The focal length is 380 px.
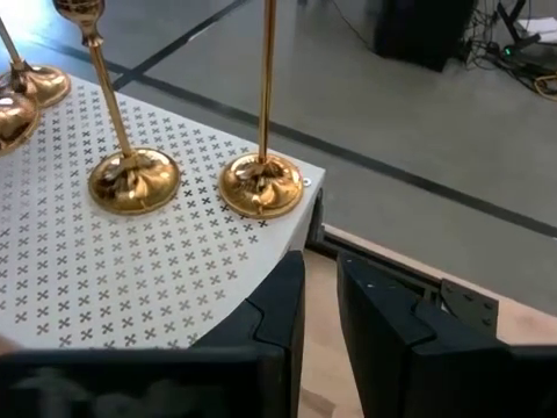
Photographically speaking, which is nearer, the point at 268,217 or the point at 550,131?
the point at 268,217

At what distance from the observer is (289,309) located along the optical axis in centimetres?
7.2

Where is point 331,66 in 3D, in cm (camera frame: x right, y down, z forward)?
(32.2, -86.4, 228.6)

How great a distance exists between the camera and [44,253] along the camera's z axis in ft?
0.838

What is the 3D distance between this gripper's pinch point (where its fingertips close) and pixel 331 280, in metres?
0.317

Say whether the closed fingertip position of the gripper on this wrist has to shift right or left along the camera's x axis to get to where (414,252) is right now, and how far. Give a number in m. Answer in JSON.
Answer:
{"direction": "right", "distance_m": 0.516}

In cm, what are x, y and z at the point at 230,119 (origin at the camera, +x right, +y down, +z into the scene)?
(-24.1, -45.4, 191.9)

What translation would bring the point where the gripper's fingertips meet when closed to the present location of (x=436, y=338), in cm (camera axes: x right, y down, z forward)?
(1.1, 0.3, -4.8)

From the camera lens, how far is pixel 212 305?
242 millimetres

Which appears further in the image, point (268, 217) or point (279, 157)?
point (279, 157)

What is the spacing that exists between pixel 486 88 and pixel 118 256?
8.280 ft

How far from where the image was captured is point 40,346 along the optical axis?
21.7cm

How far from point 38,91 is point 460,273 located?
4.714 feet

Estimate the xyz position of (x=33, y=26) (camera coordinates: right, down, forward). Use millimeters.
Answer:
(-1505, -1122, 2352)

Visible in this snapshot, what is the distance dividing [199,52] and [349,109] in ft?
3.273

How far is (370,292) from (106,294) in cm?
20.8

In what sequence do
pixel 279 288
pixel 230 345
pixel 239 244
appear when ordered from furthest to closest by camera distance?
pixel 239 244, pixel 279 288, pixel 230 345

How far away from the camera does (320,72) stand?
88.28 inches

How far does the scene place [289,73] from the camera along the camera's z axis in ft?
7.258

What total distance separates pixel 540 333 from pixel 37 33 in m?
2.844

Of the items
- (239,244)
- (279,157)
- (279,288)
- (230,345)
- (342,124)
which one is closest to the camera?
(230,345)

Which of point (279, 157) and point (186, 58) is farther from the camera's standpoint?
point (186, 58)

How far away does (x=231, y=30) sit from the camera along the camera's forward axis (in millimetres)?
2499

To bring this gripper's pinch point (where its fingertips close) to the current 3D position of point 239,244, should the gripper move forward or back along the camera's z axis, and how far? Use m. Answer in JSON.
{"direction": "forward", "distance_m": 0.164}

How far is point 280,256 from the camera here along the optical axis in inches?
10.68

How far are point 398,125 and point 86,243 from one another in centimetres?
191.1

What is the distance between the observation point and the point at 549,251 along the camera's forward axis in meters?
1.492
